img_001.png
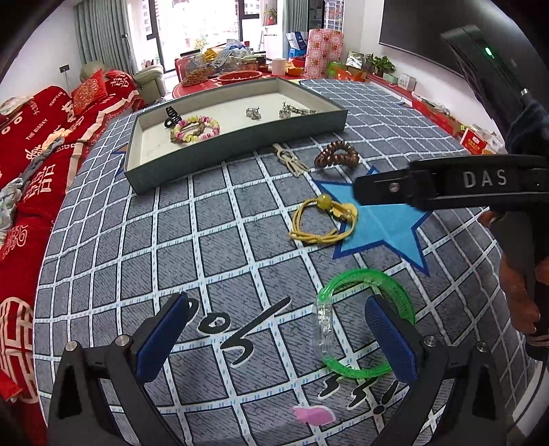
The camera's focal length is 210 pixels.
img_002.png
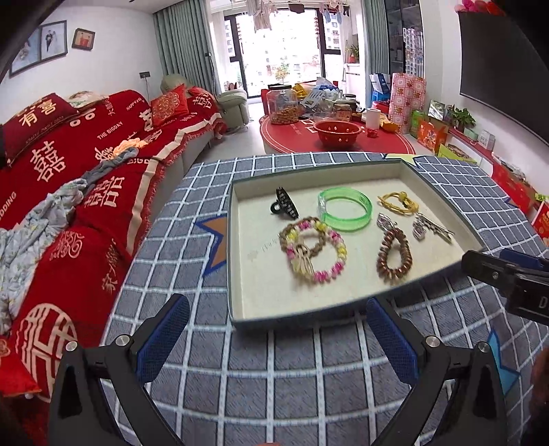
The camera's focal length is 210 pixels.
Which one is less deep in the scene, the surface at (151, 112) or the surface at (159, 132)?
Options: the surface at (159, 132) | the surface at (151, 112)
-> the surface at (159, 132)
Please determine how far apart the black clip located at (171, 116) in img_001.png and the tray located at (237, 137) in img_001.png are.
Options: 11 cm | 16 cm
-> 16 cm
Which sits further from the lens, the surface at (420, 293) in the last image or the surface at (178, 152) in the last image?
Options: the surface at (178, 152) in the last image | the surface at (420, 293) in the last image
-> the surface at (178, 152) in the last image
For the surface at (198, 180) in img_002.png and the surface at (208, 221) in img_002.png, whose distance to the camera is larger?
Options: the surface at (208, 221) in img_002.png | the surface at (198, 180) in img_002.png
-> the surface at (198, 180) in img_002.png
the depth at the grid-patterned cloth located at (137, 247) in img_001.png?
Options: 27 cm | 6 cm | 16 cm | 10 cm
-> 16 cm
